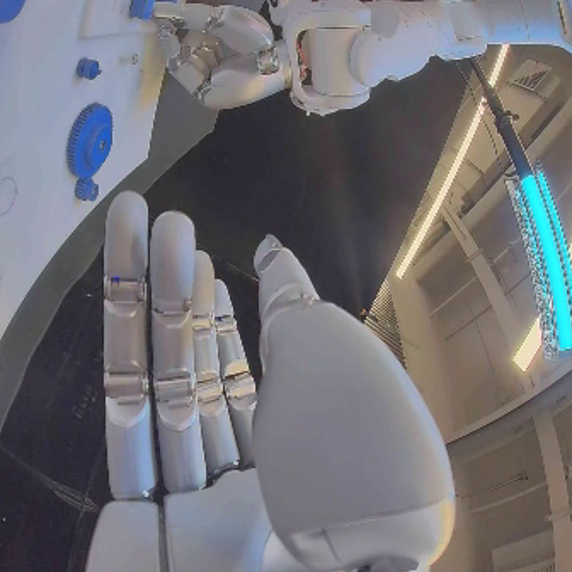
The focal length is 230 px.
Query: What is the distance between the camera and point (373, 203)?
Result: I'd say 1.197 meters.
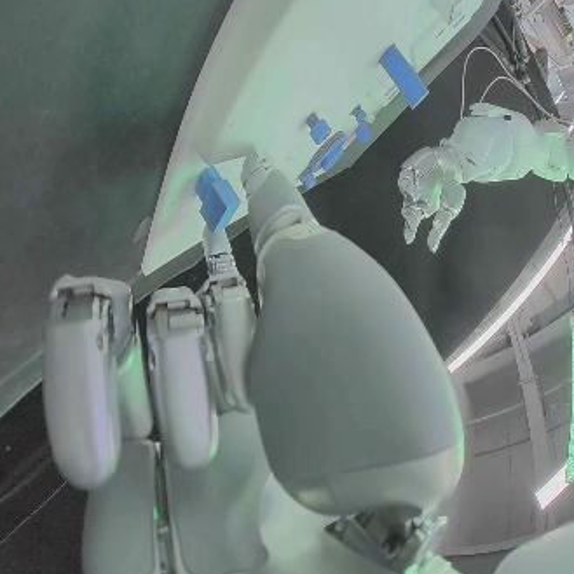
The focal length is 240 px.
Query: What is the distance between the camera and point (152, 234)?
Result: I'd say 0.136 meters.
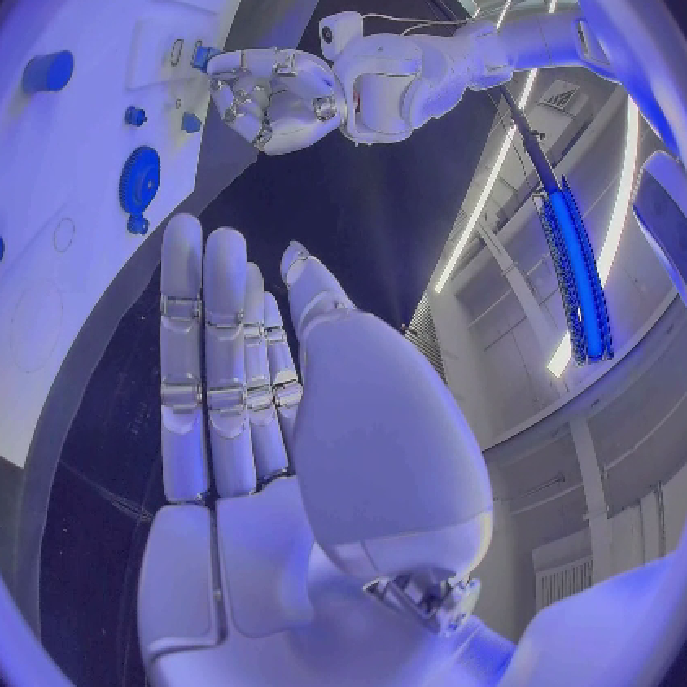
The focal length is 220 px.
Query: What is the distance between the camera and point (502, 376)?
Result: I'd say 2.345 meters.
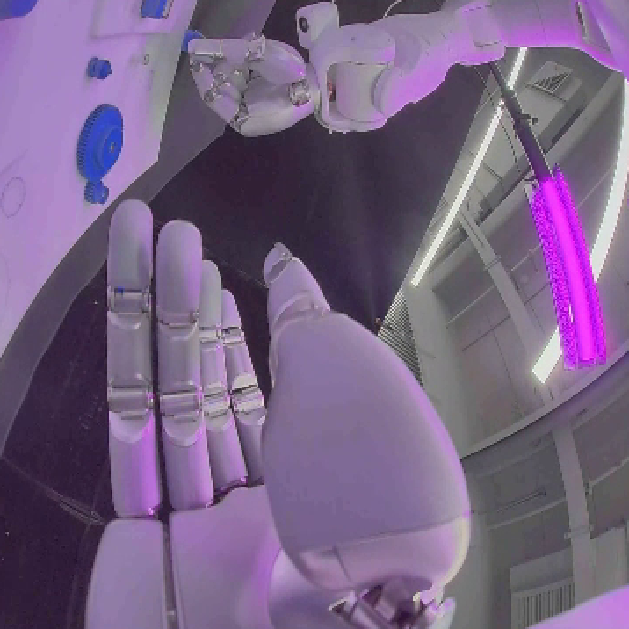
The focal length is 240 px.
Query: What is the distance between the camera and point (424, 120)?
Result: I'd say 1.039 meters.
